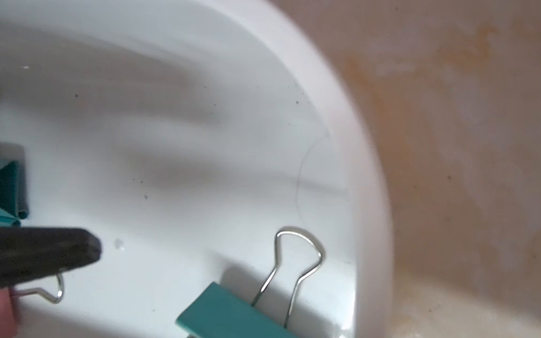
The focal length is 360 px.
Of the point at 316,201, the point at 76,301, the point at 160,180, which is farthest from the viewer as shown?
the point at 76,301

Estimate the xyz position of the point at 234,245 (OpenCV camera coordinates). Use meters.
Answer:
(-0.013, 0.029, 0.149)

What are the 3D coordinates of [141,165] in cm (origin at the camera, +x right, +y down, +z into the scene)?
(-5.2, -0.1, 16.5)

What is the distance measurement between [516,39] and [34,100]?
0.20 metres

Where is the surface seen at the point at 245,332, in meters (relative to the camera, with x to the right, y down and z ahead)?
(-0.009, 0.060, 0.144)

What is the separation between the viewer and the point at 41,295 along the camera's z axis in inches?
7.81

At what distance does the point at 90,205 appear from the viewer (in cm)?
18.0

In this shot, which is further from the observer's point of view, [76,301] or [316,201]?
[76,301]

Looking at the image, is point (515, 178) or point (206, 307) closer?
point (515, 178)

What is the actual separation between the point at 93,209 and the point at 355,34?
0.446 feet

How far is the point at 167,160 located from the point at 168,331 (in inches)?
2.78

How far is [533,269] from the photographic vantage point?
10.5 cm

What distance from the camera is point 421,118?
0.12 metres

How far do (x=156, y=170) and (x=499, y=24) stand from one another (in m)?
0.14

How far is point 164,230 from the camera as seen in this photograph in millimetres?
163

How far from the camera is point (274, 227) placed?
5.52 inches

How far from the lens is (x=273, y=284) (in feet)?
0.47

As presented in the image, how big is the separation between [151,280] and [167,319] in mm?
17

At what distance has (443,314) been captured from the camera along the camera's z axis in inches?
4.68

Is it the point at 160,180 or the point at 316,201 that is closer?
the point at 316,201

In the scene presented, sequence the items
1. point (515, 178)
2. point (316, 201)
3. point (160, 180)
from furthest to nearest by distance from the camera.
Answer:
point (160, 180), point (316, 201), point (515, 178)

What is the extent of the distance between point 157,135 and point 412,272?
0.11 meters

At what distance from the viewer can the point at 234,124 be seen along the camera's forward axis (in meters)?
0.14
